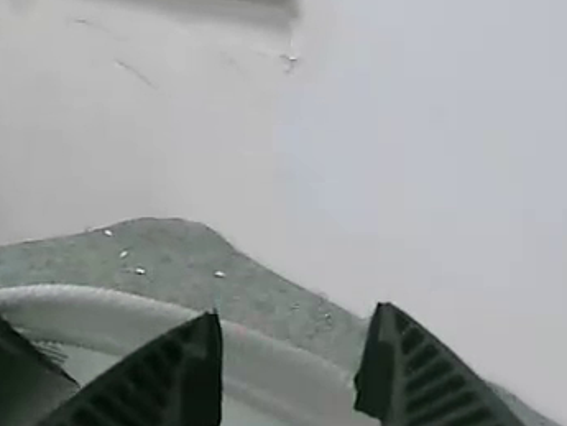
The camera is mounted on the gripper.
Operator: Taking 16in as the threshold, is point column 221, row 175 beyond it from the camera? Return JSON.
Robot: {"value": true}
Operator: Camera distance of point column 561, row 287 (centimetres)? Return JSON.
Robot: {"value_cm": 45.8}
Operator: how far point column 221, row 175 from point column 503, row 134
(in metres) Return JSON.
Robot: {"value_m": 0.297}
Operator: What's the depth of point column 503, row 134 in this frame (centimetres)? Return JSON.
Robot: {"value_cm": 47.5}
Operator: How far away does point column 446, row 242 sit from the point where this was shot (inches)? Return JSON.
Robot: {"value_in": 20.3}
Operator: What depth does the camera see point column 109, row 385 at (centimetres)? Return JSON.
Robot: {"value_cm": 10.6}
